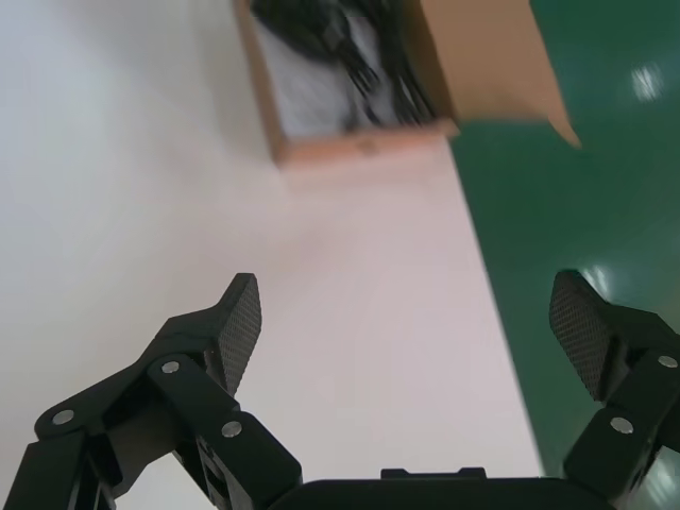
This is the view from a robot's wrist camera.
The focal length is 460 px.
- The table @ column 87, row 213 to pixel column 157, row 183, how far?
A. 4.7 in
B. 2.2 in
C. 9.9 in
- B
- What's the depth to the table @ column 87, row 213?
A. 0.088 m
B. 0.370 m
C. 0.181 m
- B
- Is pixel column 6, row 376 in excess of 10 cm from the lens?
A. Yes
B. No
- A
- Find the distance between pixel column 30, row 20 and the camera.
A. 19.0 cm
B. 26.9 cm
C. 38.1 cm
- C
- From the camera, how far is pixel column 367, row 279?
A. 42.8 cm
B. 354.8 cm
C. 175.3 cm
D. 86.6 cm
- A
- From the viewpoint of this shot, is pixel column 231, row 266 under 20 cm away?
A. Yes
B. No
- B
